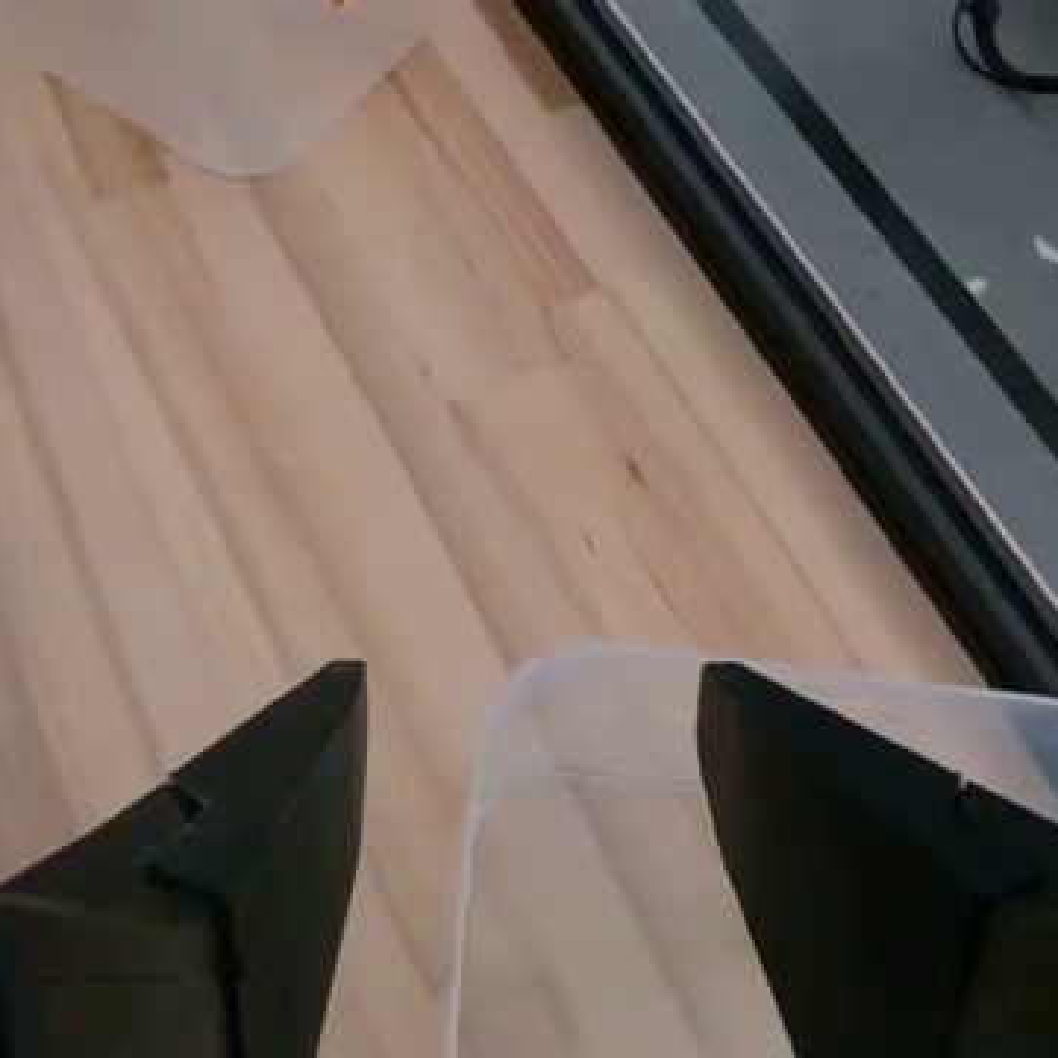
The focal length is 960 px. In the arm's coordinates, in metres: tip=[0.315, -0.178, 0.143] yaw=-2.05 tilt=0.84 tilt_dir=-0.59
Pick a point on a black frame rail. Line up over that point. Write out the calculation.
Black frame rail: at (786, 324)
Spot straight below the gripper: (427, 873)
Offset right in the image ≈ 0.111 m
Offset up in the image ≈ 0.166 m
Image right, in the arm's axes = (cos(yaw), sin(yaw)) = (cos(-2.05), sin(-2.05)) = (-0.461, -0.887)
Image up, in the arm's axes = (-sin(yaw), cos(yaw)) = (0.887, -0.461)
Move = offset right × image right + offset up × image up = 0.111 × (-0.461, -0.887) + 0.166 × (0.887, -0.461) = (0.096, -0.175) m
Target = tip + move = (0.315, -0.178) + (0.096, -0.175) = (0.411, -0.353) m
Distance to move = √(0.096² + (-0.175)²) = 0.200 m
Lined up before moving (within 0.02 m)? 0.200 ≥ 0.02, so no
